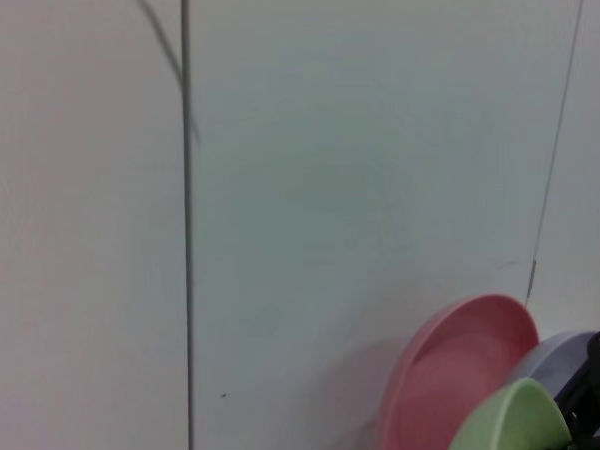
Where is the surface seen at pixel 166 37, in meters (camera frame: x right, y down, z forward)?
(-0.073, -0.103, 0.335)

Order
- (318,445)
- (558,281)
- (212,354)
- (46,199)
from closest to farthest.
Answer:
(46,199)
(212,354)
(318,445)
(558,281)

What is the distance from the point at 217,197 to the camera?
382mm

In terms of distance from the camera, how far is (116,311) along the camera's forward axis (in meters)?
0.362

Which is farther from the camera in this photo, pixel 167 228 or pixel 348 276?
pixel 348 276

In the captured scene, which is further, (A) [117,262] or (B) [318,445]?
(B) [318,445]

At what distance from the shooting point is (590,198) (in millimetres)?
637

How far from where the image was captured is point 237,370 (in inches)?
16.97

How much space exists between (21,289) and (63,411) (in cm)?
8.3

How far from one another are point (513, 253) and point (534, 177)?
0.075 meters

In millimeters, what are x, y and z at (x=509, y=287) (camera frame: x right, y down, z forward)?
(206, 62, 604)

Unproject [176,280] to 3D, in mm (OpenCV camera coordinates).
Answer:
(-77, 35, 381)

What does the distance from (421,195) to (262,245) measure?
0.152 metres

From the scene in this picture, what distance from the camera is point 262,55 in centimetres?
37.2

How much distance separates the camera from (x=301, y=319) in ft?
1.492

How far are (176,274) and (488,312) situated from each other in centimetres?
25.8

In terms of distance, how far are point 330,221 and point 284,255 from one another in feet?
0.145

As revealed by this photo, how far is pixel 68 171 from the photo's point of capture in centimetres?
32.3

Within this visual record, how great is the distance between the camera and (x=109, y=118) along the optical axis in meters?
0.328

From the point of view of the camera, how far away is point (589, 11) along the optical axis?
0.548m

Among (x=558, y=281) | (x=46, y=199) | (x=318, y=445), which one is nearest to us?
(x=46, y=199)

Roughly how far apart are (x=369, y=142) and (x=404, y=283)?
0.136 metres

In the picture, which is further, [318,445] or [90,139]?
[318,445]
